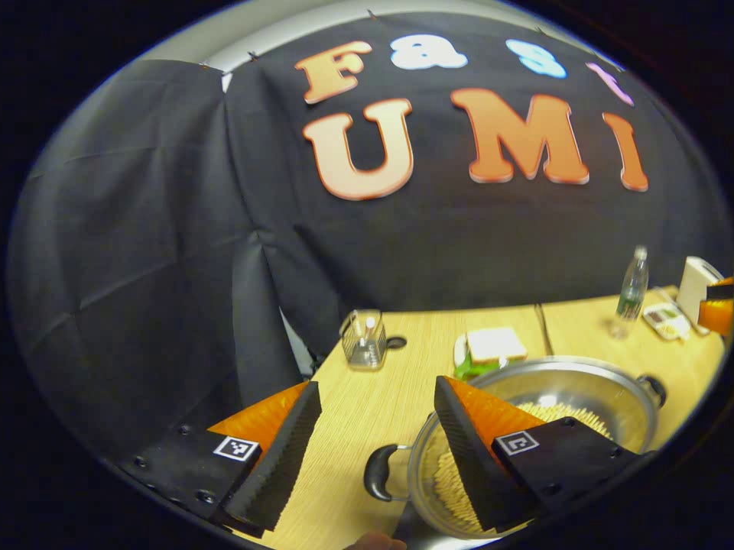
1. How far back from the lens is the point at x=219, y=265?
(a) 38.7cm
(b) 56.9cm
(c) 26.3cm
b
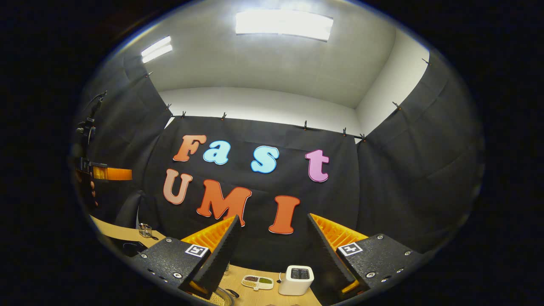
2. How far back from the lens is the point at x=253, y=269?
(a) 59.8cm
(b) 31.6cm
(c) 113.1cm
a
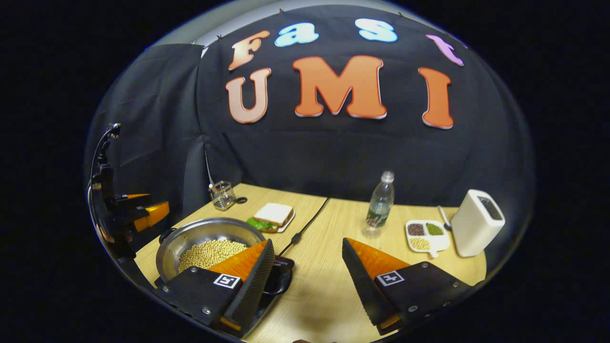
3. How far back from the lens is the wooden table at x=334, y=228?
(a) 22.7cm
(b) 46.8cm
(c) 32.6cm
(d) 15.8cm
b
